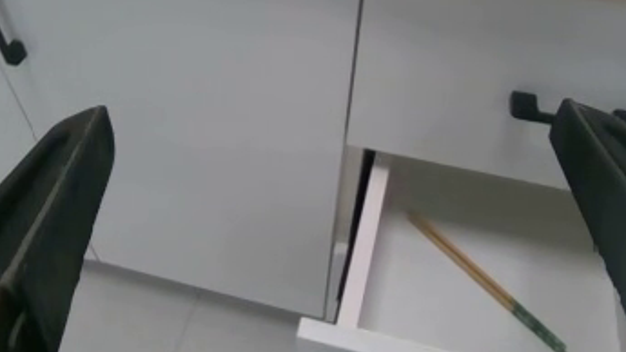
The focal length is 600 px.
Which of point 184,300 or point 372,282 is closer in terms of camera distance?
point 372,282

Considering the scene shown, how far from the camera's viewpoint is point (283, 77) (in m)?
0.499

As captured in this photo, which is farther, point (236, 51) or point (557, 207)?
point (557, 207)

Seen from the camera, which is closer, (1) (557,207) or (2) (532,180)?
(2) (532,180)

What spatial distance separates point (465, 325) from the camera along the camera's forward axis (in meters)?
0.640

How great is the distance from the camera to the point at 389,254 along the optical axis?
0.696 metres

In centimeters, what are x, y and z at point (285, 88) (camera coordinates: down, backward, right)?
(-7.6, -50.9, -2.4)

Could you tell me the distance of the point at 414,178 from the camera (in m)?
0.769

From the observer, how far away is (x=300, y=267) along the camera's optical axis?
0.762m

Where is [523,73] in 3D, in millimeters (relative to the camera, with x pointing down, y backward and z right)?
(-76, -439, 155)

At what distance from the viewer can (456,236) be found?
2.337ft

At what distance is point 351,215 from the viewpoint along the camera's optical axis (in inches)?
25.17

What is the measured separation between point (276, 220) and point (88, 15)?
0.307 m

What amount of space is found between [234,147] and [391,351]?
249 millimetres

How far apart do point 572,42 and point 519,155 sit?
12.6 centimetres

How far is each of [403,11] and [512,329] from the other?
1.270 ft

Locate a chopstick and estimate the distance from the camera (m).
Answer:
[487,283], 0.667 m

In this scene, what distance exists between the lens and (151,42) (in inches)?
19.71
